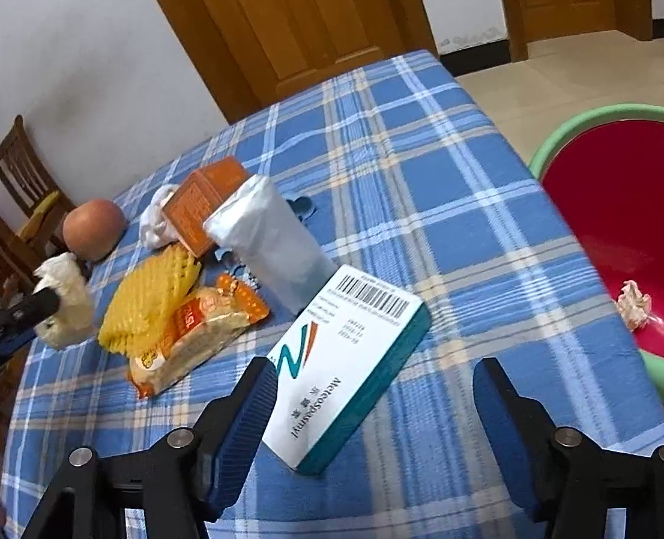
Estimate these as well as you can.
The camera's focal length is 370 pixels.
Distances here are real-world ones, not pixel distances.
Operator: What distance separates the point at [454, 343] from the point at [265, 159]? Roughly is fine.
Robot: Estimated: 0.25 m.
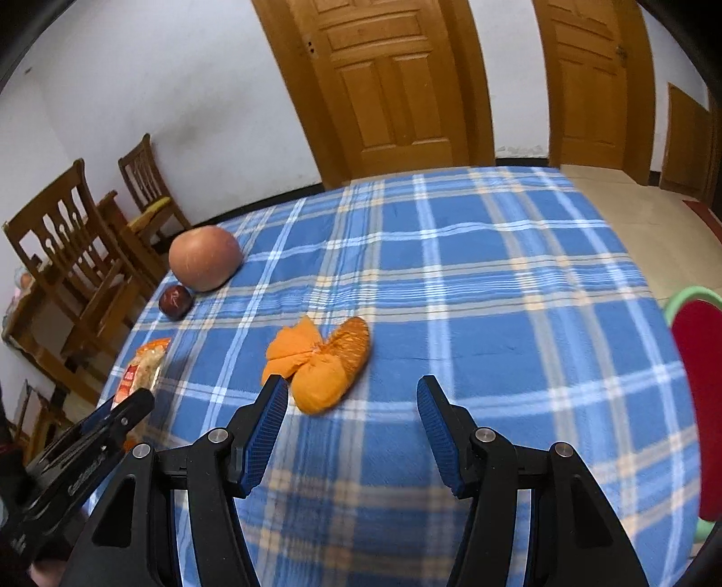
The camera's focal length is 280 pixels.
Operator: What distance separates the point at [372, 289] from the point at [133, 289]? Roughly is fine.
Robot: Estimated: 1.08 m.
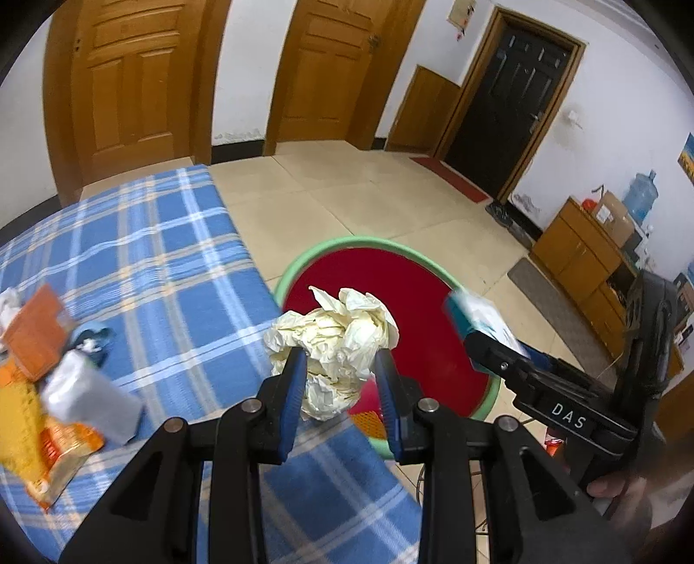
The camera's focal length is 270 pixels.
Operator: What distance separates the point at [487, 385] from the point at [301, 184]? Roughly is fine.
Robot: Estimated: 1.42 m.
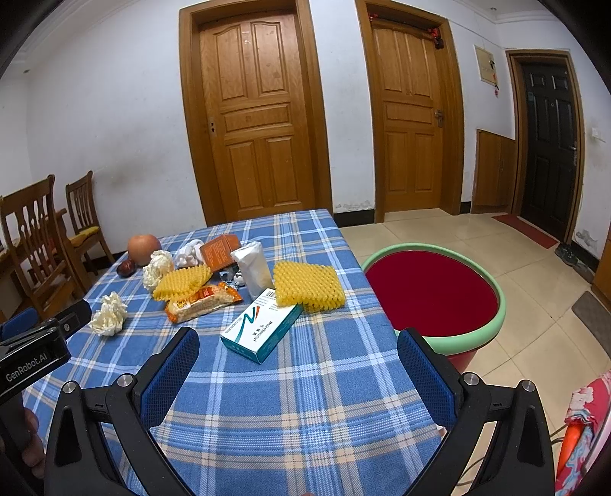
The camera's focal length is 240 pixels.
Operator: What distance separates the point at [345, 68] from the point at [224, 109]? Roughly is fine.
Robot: Estimated: 0.97 m.
